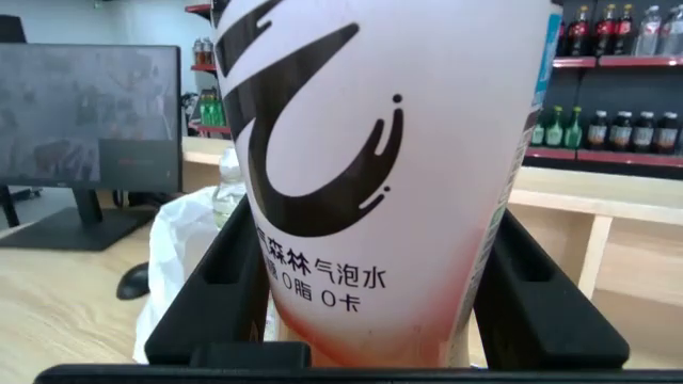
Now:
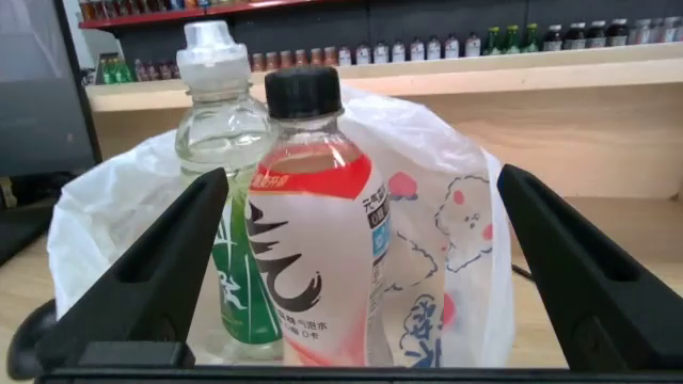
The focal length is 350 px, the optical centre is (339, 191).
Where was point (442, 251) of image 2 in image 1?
hidden
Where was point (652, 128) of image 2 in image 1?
[536, 227]
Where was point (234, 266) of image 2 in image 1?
hidden
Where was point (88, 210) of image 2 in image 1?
[170, 220]
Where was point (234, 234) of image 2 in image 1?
hidden
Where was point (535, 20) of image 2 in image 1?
[582, 104]
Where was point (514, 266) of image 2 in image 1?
hidden
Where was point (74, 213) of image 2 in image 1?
[164, 221]
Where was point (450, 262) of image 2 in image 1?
hidden
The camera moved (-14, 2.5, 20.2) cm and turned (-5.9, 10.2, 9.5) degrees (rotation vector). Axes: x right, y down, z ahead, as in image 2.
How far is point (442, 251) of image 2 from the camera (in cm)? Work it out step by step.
Same point in image 1: hidden, so can't triangulate
Depth by eye ≈ 28.1 cm
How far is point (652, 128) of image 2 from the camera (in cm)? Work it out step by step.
Same point in image 1: (536, 227)
Lens distortion: small
With the camera's turn undone = (536, 227) rotated by (5.9, -10.2, -9.5) degrees = (461, 164)
Parallax in x = 461 − 652 = -191 px
Pixels from centre = 461 − 339 = 122 px
Depth = (focal length × move right − pixels from centre × move ahead) / parallax = (350 × (-14) − 122 × 20.2) / (-191) = (-4900 − 2464.4) / (-191) = -7364.4 / (-191) = 38.6 cm
